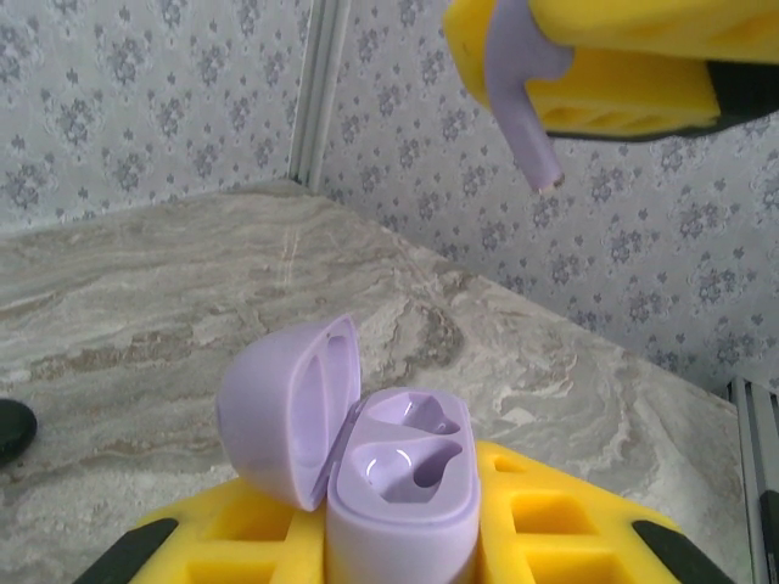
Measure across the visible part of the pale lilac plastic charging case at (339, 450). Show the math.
Real span ≈ 3.6 cm
Edge pixels: (227, 450), (474, 450)
Span in pixels = 474 - 227 = 247 px
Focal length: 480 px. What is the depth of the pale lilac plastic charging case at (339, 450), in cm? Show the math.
Depth = focal length × real span / span in pixels = 480 × 3.6 / 247 = 7.0 cm
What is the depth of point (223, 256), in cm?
54.6
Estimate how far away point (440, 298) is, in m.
0.587
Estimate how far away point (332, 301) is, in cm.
52.6
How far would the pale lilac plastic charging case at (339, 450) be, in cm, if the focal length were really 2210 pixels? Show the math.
Depth = focal length × real span / span in pixels = 2210 × 3.6 / 247 = 32.2 cm
